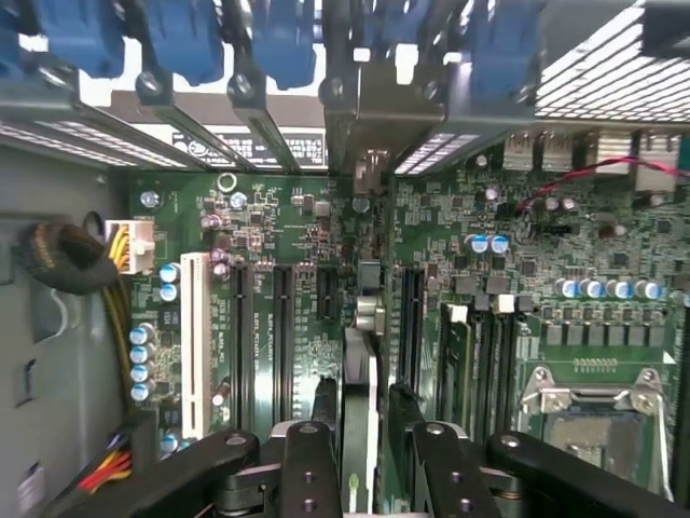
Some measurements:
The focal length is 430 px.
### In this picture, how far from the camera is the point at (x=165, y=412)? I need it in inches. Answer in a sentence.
Looking through the camera, the point at (x=165, y=412) is about 8 inches away.

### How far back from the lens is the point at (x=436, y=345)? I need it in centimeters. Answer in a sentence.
The estimated depth of the point at (x=436, y=345) from the camera is 21 centimeters.

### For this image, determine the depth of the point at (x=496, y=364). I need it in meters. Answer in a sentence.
The point at (x=496, y=364) is at a depth of 0.21 meters.

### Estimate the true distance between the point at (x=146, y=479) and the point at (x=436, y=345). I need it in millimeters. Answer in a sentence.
As the crow flies, the point at (x=146, y=479) to the point at (x=436, y=345) is 153 millimeters.

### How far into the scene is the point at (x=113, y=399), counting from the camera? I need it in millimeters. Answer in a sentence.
The depth of the point at (x=113, y=399) is 201 millimeters.

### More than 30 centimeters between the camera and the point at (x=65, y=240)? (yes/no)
no

